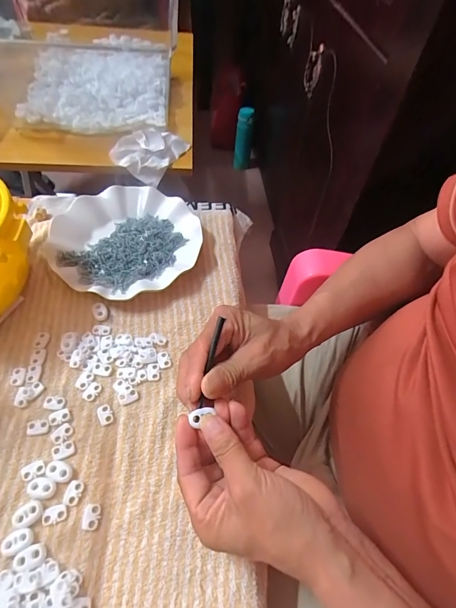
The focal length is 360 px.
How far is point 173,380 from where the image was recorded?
363mm

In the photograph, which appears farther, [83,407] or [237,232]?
[237,232]

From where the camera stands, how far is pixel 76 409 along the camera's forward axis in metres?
0.339

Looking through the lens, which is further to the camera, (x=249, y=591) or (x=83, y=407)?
(x=83, y=407)

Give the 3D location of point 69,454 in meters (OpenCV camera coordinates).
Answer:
(-0.139, 0.132, 0.313)

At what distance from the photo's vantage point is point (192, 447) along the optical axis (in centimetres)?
27.6

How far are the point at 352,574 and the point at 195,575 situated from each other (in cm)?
12.1

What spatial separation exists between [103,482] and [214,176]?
52.19 inches

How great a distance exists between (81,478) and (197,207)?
1.212 ft

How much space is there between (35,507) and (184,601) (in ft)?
0.448

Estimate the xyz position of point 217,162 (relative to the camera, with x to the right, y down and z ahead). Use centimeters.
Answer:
(-4.6, -62.5, 158.2)

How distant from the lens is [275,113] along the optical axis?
4.137ft

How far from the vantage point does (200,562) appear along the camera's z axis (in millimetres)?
277

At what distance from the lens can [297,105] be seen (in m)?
1.167

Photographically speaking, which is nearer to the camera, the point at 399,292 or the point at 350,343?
the point at 399,292

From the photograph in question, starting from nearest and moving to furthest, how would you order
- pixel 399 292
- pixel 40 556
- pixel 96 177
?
1. pixel 40 556
2. pixel 399 292
3. pixel 96 177

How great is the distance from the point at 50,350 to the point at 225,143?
4.872 ft

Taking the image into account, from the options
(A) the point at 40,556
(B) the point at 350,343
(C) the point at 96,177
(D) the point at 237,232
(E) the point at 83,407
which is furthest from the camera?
(C) the point at 96,177

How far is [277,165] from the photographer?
1369 mm

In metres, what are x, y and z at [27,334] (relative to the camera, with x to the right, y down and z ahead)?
(-0.212, 0.033, 0.377)

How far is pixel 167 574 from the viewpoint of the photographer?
272 millimetres

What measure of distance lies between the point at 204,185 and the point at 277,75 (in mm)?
457

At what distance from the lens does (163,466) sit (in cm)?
31.5
